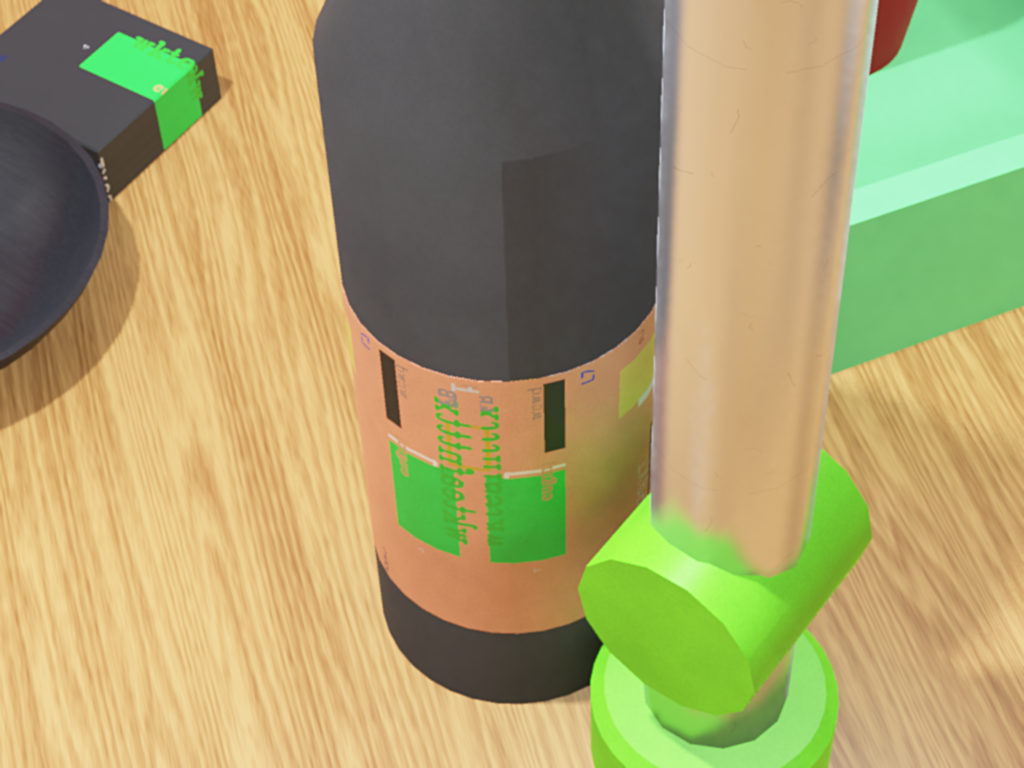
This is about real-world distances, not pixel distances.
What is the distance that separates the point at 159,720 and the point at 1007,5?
458mm

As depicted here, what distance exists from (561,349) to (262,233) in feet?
0.935

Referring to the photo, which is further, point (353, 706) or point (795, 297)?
point (353, 706)

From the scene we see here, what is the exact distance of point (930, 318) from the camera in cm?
73.5

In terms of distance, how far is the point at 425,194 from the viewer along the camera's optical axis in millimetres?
486

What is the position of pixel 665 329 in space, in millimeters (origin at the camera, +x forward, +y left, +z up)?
(482, -36, 13)

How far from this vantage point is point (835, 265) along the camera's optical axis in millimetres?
461

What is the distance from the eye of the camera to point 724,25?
0.401 metres

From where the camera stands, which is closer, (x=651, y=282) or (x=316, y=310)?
(x=651, y=282)

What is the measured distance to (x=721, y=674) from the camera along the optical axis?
0.544 metres

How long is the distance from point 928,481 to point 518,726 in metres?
0.167

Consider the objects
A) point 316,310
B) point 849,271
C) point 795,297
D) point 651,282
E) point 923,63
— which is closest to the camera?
point 795,297

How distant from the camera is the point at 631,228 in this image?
1.676ft

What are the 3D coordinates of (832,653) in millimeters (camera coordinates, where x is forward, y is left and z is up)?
(660, -101, -85)

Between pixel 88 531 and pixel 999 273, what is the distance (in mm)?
327

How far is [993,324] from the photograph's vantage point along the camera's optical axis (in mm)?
749

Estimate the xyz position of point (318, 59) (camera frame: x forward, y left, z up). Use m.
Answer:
(0.495, 0.046, 0.077)

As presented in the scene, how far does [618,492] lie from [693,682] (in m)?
0.062

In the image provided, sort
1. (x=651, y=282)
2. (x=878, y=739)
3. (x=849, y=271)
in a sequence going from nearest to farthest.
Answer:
(x=651, y=282) < (x=878, y=739) < (x=849, y=271)

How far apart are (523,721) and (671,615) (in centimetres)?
12.1

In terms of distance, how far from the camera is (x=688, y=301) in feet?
1.527

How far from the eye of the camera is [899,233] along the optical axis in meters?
0.692

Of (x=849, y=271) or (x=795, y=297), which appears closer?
(x=795, y=297)
